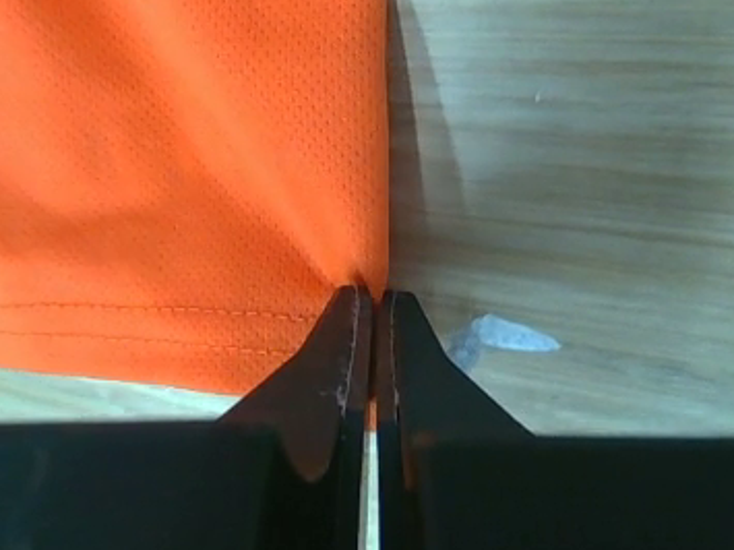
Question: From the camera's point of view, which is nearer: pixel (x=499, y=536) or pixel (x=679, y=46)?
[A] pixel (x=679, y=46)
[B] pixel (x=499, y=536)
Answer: B

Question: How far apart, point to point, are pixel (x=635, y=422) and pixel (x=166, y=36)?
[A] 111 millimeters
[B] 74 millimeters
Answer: A

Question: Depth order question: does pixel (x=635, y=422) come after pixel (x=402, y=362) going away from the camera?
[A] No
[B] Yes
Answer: B

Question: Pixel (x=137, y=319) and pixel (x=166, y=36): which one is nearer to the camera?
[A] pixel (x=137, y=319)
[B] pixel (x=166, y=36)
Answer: B

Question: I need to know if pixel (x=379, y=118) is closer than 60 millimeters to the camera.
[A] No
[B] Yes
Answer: A

